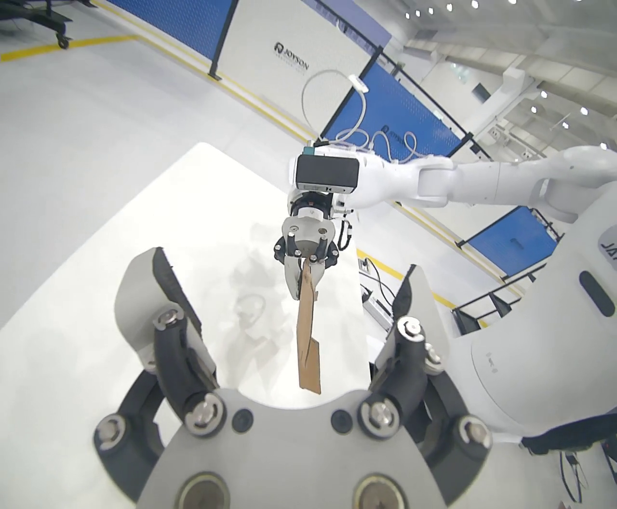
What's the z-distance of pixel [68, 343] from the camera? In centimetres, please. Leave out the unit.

26.1

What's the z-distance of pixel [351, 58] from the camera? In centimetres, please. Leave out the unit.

227.4

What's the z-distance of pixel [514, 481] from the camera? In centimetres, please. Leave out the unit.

147.7

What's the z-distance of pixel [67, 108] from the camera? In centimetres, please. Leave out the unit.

121.3

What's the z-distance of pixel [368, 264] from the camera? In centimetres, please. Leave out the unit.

196.1

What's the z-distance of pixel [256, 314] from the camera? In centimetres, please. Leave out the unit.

43.8

